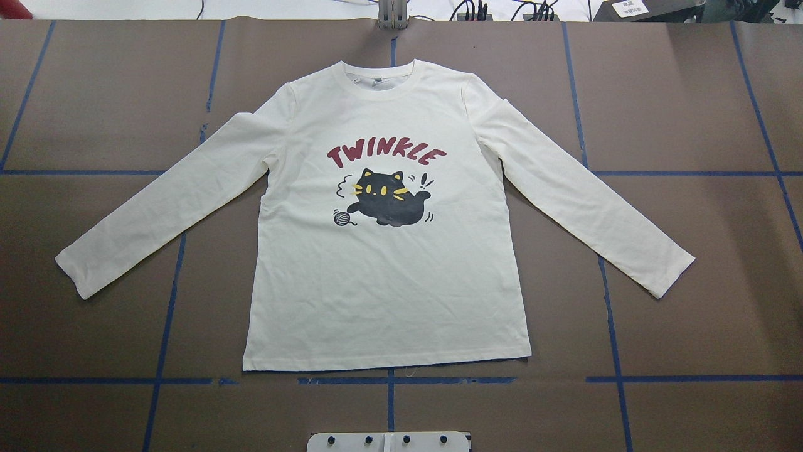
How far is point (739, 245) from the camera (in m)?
0.856
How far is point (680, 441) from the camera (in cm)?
73.2
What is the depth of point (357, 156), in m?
0.909
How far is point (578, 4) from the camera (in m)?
1.204
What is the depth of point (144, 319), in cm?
79.0
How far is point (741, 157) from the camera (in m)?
0.930
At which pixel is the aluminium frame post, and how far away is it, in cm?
(393, 14), 99.3 cm
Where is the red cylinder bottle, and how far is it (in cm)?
(9, 9), 111.0 cm
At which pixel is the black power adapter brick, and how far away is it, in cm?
(673, 10), 112.3 cm
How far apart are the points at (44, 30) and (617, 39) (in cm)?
133.8
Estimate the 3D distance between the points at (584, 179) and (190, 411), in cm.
85.0
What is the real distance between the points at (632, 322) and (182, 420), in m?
0.799
